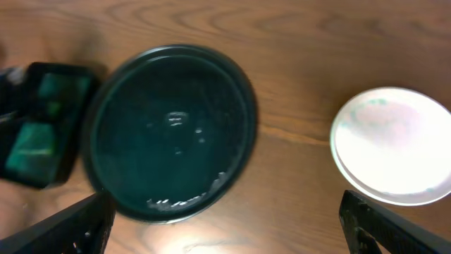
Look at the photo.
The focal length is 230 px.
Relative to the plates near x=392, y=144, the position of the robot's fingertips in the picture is lower.
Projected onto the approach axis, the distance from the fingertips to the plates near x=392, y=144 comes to 10.0 in.
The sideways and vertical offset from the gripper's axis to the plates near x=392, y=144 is 10.8 in right and 4.3 in down.
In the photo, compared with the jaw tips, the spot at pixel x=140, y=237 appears lower.
